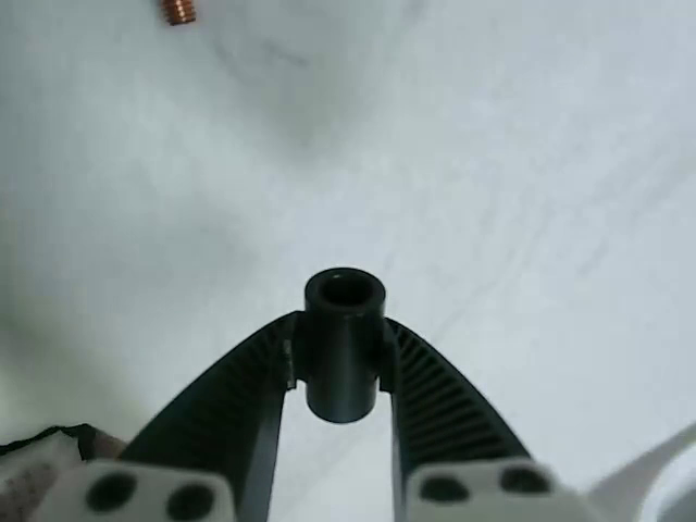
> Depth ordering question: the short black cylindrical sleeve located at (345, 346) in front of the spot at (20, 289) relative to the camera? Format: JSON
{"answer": true}
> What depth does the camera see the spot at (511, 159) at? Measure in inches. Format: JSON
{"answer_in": 6.5}
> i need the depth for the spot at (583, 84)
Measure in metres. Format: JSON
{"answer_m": 0.155}
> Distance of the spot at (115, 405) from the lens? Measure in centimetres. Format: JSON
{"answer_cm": 21.6}
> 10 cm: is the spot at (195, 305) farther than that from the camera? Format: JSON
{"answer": true}
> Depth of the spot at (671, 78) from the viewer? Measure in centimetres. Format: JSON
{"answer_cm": 15.4}
